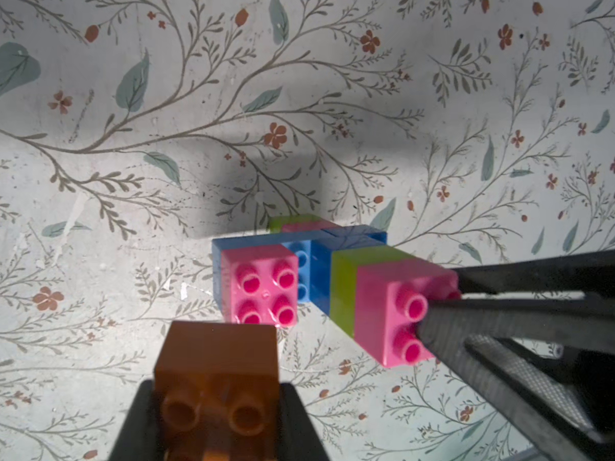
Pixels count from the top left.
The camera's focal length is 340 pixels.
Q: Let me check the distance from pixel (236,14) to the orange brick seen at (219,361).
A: 18.5 cm
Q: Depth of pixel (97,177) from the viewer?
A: 17.1 cm
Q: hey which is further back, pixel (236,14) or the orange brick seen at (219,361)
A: Pixel (236,14)
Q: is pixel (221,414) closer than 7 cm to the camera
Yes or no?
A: No
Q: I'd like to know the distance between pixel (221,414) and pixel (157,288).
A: 13.6 cm
